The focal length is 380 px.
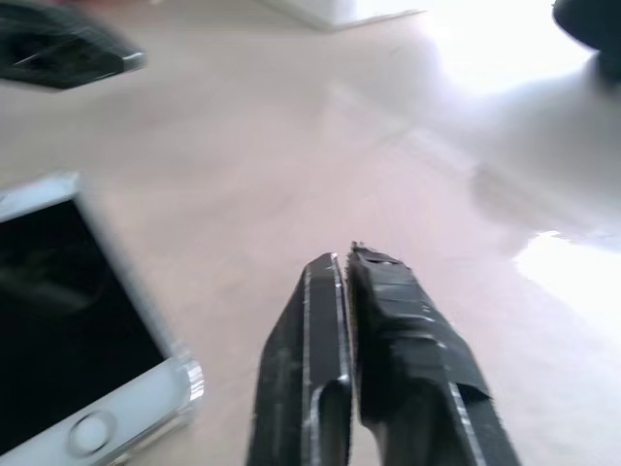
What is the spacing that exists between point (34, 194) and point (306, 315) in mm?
131

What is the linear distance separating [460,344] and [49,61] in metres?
0.153

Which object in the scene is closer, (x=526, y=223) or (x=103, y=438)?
(x=103, y=438)

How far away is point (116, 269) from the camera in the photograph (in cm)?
12.7

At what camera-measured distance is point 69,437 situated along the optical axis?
0.093m

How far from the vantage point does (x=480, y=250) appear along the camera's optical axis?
0.473ft

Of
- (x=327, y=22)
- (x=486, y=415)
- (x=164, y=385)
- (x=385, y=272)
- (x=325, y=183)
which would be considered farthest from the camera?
(x=327, y=22)

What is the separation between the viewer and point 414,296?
7.1 centimetres

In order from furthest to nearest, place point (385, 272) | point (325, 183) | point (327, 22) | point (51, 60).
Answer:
point (327, 22)
point (325, 183)
point (51, 60)
point (385, 272)

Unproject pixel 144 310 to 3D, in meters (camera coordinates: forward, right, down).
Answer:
(0.117, -0.050, 0.024)

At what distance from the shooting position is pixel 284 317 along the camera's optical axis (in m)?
0.073

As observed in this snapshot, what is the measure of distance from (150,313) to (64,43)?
9.5cm

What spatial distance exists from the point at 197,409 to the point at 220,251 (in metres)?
0.053

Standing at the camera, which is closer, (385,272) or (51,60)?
(385,272)

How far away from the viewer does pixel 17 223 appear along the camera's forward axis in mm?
135

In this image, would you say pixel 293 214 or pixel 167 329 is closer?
pixel 167 329

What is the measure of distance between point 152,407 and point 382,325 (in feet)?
0.223

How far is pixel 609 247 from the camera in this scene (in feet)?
0.499

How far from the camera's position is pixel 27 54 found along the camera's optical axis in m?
0.128

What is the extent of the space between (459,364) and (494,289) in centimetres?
8.1

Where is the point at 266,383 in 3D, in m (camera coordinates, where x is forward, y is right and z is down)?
(0.061, -0.006, 0.024)

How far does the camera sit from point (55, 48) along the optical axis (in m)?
0.127

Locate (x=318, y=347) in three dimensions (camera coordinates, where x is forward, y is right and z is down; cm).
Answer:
(6.3, 0.2, 1.9)
